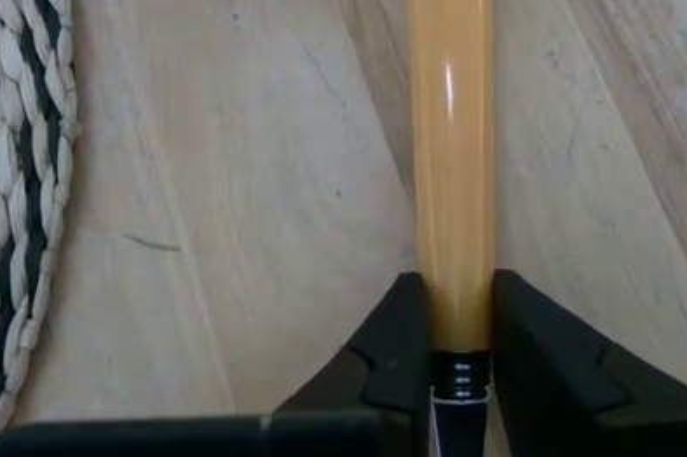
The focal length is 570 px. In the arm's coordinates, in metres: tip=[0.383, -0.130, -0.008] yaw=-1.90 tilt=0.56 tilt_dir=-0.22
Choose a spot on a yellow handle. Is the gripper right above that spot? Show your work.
Yellow handle: pixel (450, 136)
Spot straight below the gripper: (454, 293)
Gap right in the image ~ 0.000 m
Gap up in the image ~ 0.028 m
Image right, in the arm's axes = (cos(yaw), sin(yaw)) = (cos(-1.90), sin(-1.90)) = (-0.323, -0.946)
Image up, in the arm's axes = (-sin(yaw), cos(yaw)) = (0.946, -0.323)
Move = gap right * image right + gap up * image up = 0.000 * (-0.323, -0.946) + 0.028 * (0.946, -0.323) = (0.026, -0.009) m
Target = tip + move = (0.383, -0.130) + (0.026, -0.009) = (0.409, -0.139) m
Distance to move = sqrt(0.026**2 + (-0.009)**2) = 0.028 m
Lined up (within 0.02 m)? 0.028 >= 0.02, so no
